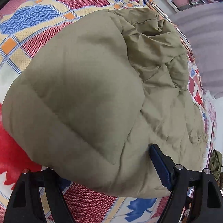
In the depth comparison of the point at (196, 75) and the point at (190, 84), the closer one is the point at (190, 84).
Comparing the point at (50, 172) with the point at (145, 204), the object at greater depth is the point at (145, 204).
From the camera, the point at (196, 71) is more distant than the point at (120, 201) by 475 mm.
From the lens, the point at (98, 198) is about 122 mm away.
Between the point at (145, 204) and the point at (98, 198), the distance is 156 mm.
